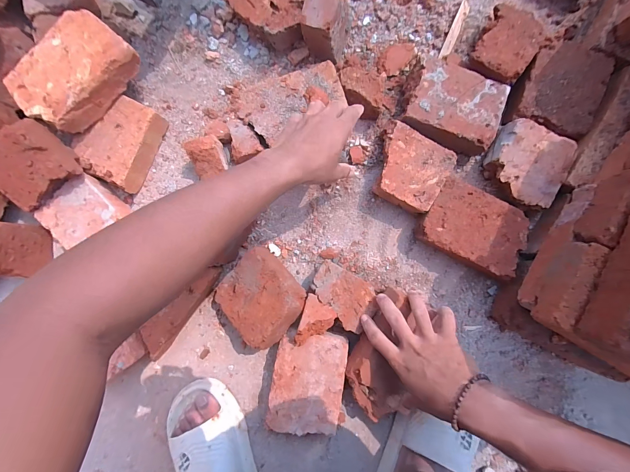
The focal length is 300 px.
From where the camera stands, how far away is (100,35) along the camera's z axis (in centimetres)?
42.5

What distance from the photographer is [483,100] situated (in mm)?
446

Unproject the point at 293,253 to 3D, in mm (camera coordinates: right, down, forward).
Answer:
(-36, 30, 506)

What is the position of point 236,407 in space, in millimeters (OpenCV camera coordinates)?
(-129, 282, 490)

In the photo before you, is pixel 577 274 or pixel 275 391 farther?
pixel 275 391

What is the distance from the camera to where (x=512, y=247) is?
0.437 metres

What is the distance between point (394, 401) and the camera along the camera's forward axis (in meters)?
0.441

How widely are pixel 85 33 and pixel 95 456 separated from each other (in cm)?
66.6

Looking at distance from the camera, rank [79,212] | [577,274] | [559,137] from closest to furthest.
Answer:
[577,274]
[559,137]
[79,212]

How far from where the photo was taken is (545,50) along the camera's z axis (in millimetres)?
439

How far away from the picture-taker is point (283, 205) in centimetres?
51.1

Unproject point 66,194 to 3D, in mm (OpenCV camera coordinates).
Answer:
(-400, -67, 482)

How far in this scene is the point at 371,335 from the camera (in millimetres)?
404

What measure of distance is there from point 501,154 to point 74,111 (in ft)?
2.049

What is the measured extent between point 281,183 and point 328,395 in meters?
0.324

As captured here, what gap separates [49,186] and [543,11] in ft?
2.706

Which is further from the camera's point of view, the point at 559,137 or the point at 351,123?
the point at 559,137

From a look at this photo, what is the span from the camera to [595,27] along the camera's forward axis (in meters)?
0.463

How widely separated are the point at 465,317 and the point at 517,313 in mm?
78

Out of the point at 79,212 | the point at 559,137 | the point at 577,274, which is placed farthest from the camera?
the point at 79,212

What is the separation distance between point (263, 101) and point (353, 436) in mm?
558

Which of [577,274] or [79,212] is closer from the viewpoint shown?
[577,274]

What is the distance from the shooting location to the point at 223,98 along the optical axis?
1.702 feet
